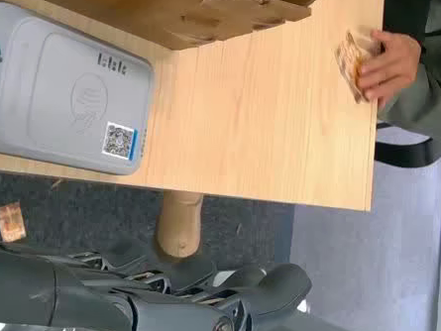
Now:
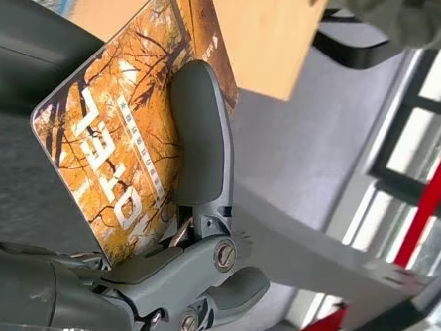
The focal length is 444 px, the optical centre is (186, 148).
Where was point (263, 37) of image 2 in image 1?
[327, 147]
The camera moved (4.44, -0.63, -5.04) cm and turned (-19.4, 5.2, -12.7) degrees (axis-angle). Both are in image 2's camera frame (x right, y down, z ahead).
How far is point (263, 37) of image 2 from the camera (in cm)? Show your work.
Match in image 1: (327, 147)
Lens distortion: small
Corrected for the turn = (327, 147) rotated by (19.4, -5.2, 12.7) degrees = (303, 22)
Parallax in x = 303 - 263 = 40 px
Pixels from centre = 303 - 186 = 117 px
Depth = (focal length * move right - pixels from centre * move ahead) / parallax = (444 * 4.44 - 117 * (-5.04)) / 40 = (1971.36 - (-589.68)) / 40 = 2561.04 / 40 = 64.0 cm
